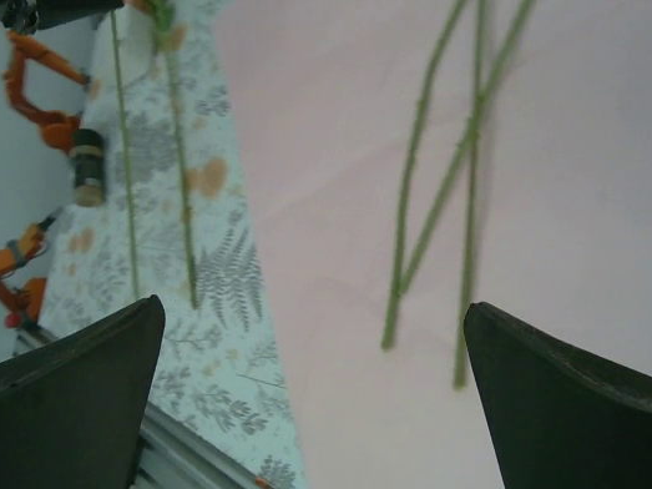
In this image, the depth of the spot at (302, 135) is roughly 44.5 centimetres.
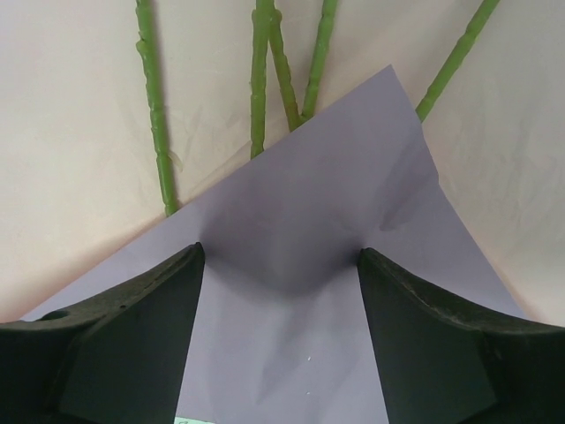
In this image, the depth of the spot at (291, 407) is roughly 18.7 centimetres.
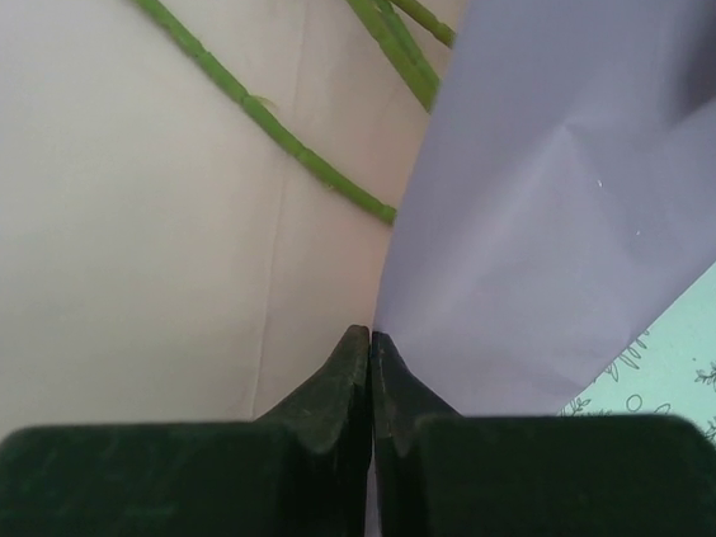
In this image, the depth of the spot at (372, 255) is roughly 15.7 centimetres.
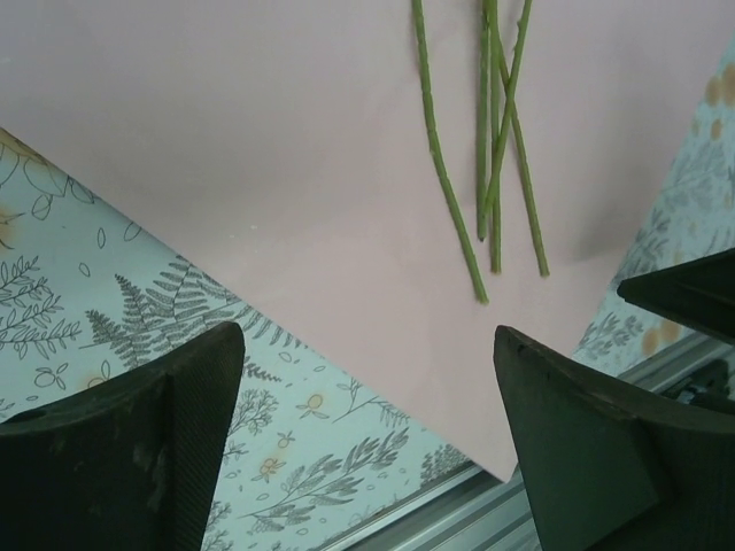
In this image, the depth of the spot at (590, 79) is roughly 35.6 centimetres.
